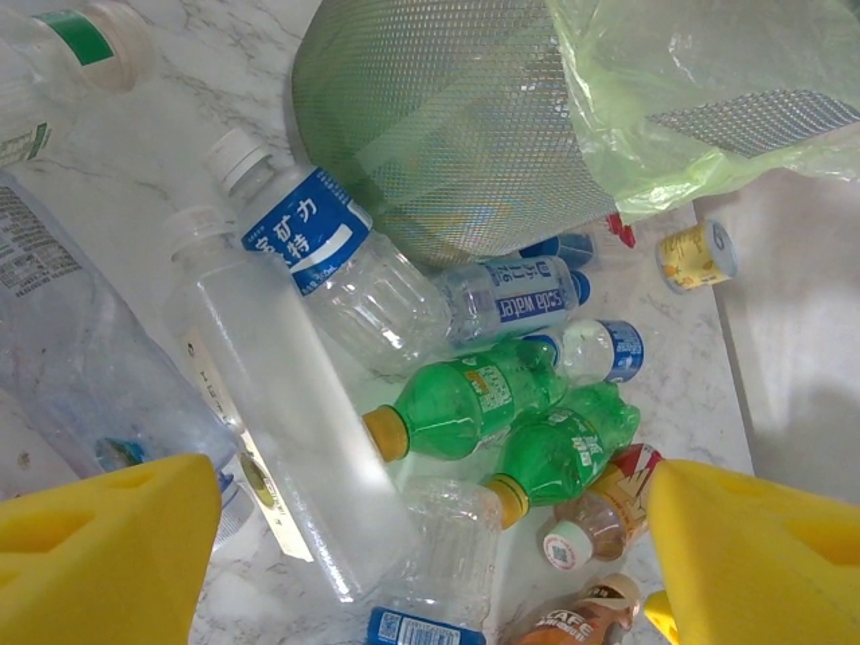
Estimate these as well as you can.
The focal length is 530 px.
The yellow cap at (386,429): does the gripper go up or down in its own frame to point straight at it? down
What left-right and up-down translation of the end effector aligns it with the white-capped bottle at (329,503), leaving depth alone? left: 0.050 m, then down: 0.126 m
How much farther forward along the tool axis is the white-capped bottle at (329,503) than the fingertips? 0.105 m
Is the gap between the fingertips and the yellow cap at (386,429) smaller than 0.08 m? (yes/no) no
